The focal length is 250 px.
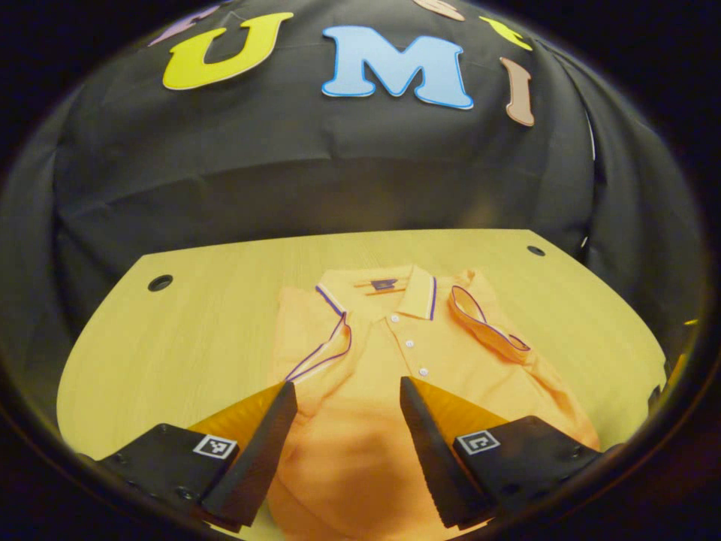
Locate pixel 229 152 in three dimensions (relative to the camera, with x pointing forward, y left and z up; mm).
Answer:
(423, 290, 306)

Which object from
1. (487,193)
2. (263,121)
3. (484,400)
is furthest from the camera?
(487,193)

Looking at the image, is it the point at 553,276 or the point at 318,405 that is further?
the point at 553,276

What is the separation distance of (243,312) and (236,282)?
0.292 ft

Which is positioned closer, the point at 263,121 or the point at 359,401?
the point at 359,401

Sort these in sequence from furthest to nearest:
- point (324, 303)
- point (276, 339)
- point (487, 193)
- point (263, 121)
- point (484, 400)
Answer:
point (487, 193), point (263, 121), point (324, 303), point (276, 339), point (484, 400)

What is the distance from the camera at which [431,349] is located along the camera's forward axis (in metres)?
0.25

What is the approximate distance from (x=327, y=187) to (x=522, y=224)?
2.070ft

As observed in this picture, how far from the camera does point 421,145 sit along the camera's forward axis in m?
0.47

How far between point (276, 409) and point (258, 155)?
1.763ft

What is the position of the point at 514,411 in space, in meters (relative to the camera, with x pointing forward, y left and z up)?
(0.165, -0.159, -0.159)

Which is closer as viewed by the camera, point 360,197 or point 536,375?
point 536,375

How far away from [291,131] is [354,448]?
0.60 meters

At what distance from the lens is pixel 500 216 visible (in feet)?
2.04

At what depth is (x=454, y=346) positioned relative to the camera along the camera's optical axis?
253 millimetres

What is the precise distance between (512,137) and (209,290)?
83.4cm

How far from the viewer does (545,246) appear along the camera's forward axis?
0.55 meters

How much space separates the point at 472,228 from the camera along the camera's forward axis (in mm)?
625

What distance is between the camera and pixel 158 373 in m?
0.18

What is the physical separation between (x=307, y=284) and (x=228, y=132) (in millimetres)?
435

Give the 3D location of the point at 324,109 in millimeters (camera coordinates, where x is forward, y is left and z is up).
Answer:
(406, 72, 398)

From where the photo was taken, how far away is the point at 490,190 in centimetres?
56.6

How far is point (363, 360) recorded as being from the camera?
23.2cm
